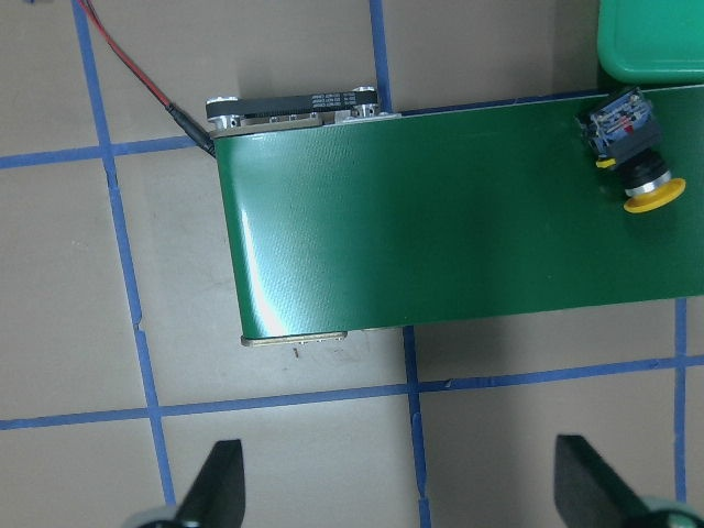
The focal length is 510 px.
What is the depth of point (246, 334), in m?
0.380
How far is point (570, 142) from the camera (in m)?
0.355
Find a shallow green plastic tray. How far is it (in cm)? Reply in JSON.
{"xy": [651, 39], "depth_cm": 40.5}
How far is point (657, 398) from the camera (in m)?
0.461
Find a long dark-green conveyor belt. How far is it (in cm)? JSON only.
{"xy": [470, 213], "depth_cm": 36.4}
